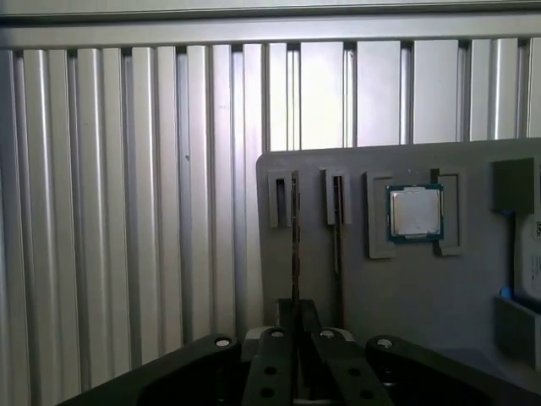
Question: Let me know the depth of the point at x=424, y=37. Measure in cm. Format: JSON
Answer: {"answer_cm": 22.5}

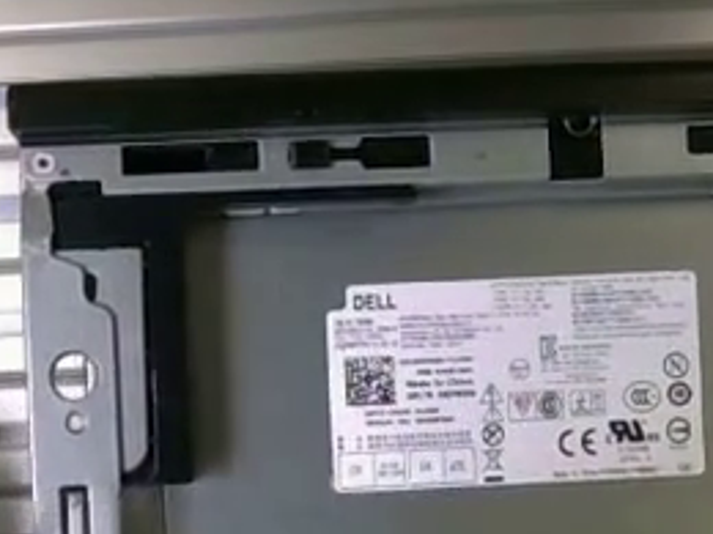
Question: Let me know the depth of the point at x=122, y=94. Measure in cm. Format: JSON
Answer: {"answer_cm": 21.3}

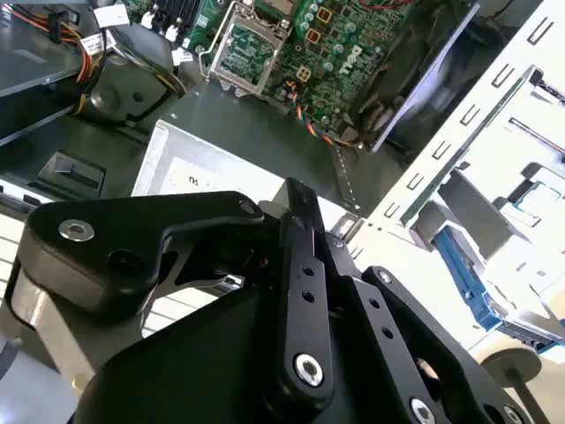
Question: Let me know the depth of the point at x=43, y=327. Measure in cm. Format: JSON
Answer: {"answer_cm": 6.9}

